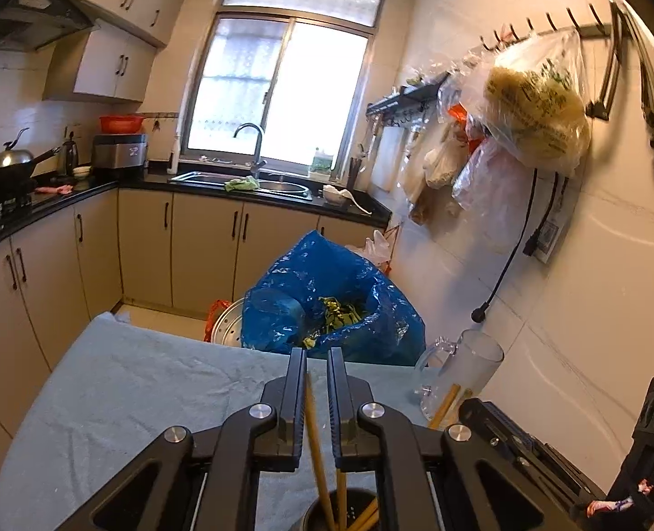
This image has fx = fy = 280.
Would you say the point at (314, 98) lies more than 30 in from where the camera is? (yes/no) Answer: yes
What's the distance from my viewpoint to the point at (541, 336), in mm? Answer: 413 mm
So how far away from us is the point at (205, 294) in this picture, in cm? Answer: 141.9 cm
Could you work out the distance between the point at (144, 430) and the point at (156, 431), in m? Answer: 0.017 m
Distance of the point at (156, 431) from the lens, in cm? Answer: 25.0 cm
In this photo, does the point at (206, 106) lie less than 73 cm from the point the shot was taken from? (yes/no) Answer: no
